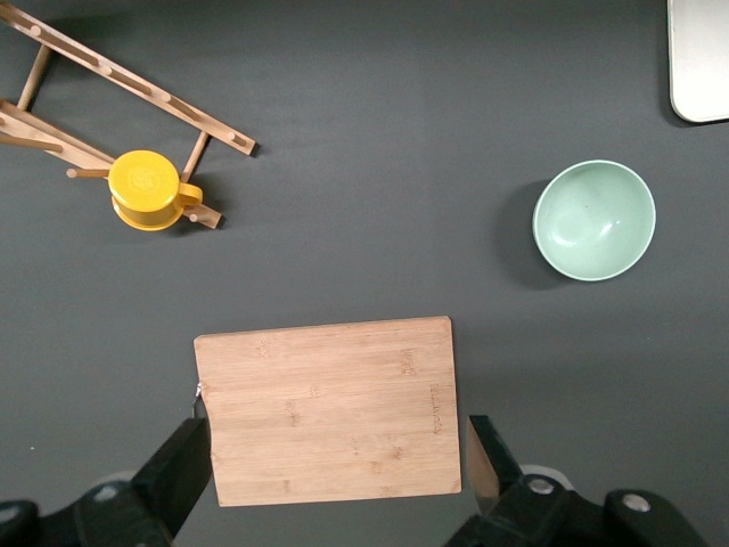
[request] The green bowl — how wide is it in reality?
[reply] 13.2cm
[request] Estimate the camera's range to the green bowl.
[reply] 53.3cm
